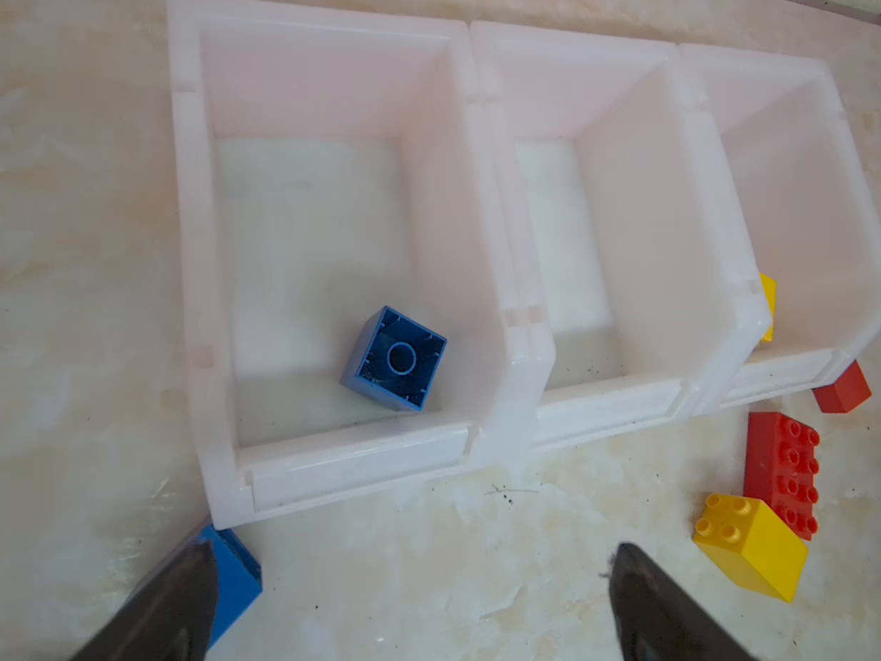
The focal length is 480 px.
Checking the dark blue lego at <396, 356> against the yellow lego at <744, 538>, the one nearer my gripper is the dark blue lego.
